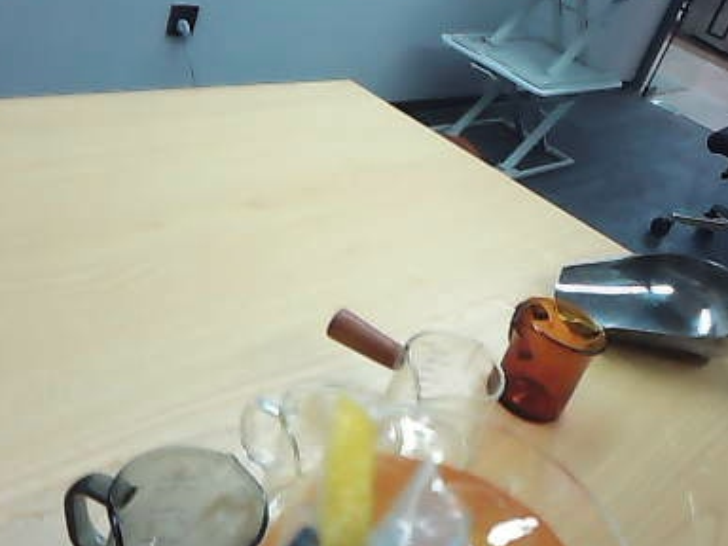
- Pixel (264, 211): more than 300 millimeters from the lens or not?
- yes
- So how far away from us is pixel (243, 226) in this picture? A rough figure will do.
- Close to 64 centimeters.
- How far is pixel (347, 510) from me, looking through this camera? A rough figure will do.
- Approximately 10 centimeters.
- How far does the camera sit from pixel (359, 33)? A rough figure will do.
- The depth is 276 centimeters.
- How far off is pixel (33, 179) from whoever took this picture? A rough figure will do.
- Depth: 61 centimeters.
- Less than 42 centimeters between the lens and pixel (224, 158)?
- no
